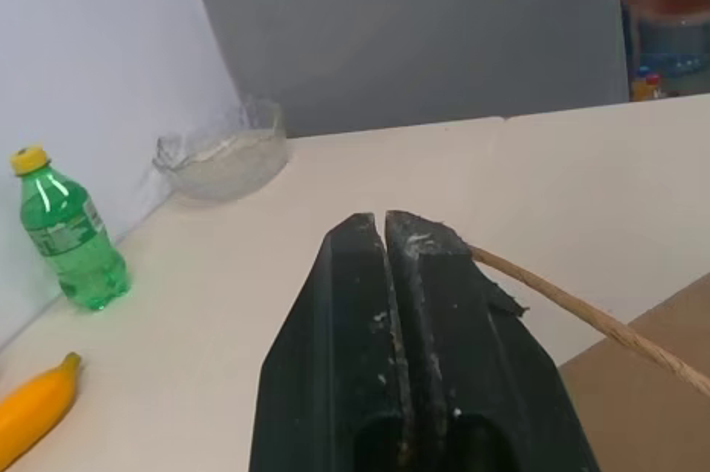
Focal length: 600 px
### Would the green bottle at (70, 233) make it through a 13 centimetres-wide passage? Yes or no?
Yes.

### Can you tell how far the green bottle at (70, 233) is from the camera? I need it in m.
0.530 metres.

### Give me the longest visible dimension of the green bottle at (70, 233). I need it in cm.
16.3 centimetres.

